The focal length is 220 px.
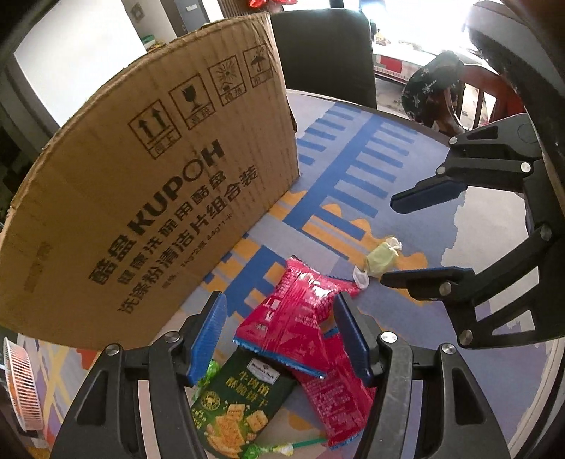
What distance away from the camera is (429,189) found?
11.3cm

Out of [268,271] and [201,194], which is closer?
[201,194]

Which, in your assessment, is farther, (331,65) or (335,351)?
(331,65)

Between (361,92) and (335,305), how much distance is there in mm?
605

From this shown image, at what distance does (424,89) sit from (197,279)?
54.9cm

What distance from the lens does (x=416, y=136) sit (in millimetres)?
198

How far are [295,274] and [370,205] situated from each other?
0.308 ft

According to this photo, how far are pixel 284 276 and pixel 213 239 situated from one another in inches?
2.28

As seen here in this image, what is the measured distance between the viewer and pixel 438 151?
0.183 metres

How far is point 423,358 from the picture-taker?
0.061 metres

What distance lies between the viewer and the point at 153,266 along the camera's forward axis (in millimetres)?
116

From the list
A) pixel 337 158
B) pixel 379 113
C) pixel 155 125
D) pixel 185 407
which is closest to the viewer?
pixel 185 407

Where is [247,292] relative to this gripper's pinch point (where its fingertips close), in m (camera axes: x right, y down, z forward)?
(-0.024, 0.005, 0.030)

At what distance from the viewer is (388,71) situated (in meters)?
1.199

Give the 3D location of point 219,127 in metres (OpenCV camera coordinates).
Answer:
(-0.031, -0.058, 0.098)

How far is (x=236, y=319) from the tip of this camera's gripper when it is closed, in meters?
0.046

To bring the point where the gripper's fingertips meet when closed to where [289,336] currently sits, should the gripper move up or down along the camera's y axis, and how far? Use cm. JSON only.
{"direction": "down", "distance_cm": 1.9}

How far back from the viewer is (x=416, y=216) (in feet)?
0.521

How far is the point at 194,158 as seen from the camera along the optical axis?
9.9cm

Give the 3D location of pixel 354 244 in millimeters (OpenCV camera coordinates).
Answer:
(58, 4, 160)

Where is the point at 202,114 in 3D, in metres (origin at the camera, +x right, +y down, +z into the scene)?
(-0.037, -0.059, 0.086)

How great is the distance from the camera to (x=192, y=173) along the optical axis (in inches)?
4.08

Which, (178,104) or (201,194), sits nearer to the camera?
(178,104)

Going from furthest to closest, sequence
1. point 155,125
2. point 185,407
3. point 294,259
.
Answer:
point 294,259, point 155,125, point 185,407

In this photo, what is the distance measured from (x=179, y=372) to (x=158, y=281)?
0.286ft

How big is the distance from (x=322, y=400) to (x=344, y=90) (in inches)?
26.09

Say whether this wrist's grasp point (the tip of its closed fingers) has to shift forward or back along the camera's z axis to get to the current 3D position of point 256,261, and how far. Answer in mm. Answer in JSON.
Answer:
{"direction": "forward", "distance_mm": 40}
